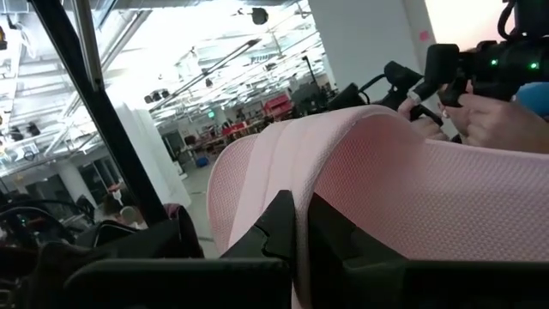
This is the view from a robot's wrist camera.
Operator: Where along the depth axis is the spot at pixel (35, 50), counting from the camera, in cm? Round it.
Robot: 347 centimeters
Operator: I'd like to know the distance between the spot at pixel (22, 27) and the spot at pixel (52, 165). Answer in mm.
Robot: 2651 millimeters
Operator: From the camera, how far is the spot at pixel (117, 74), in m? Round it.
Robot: 4.70 meters
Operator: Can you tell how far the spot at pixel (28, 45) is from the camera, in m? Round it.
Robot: 3.34 meters
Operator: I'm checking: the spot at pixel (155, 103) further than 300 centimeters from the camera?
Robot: yes
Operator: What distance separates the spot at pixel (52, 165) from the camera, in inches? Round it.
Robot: 190 inches
